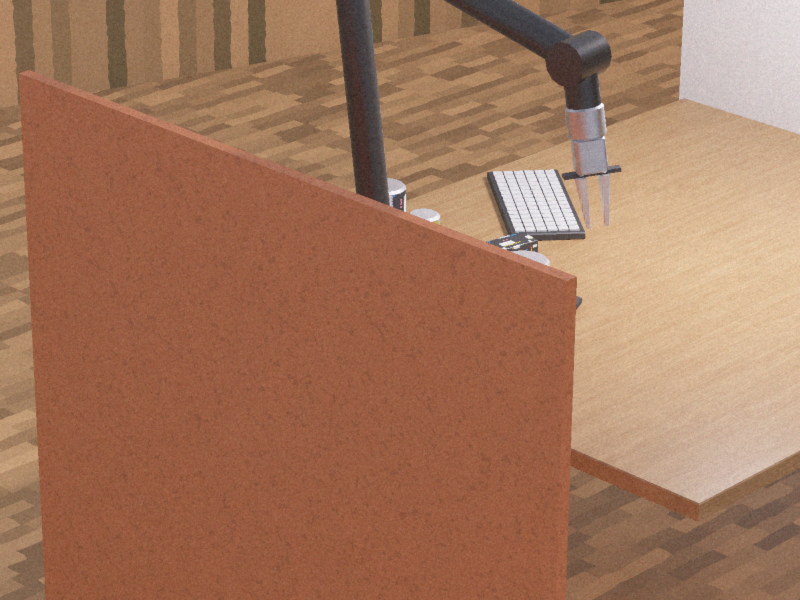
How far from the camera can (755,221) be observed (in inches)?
191.22

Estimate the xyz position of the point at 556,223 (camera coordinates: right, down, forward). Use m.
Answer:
(0.271, -0.132, 4.801)

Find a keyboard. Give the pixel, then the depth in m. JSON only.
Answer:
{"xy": [535, 204], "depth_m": 4.877}

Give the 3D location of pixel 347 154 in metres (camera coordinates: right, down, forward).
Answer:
(-0.132, -0.366, 6.971)

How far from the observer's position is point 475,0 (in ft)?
13.340

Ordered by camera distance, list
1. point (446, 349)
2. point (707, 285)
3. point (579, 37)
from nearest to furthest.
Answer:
1. point (446, 349)
2. point (579, 37)
3. point (707, 285)

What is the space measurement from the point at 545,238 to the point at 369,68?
0.639m

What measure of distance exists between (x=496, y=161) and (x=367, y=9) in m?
2.716

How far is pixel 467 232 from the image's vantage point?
15.752ft

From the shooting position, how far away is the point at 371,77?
167.90 inches

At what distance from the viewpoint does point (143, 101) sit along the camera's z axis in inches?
288.13

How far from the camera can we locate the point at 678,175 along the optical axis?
5.057 meters

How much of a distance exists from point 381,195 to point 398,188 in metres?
0.366

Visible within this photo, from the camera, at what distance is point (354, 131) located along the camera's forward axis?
4293 mm

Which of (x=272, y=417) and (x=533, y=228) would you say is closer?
(x=272, y=417)

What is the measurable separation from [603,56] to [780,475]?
66.0 centimetres

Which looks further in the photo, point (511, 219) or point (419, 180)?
point (419, 180)

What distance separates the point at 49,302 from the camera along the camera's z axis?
4.334 metres
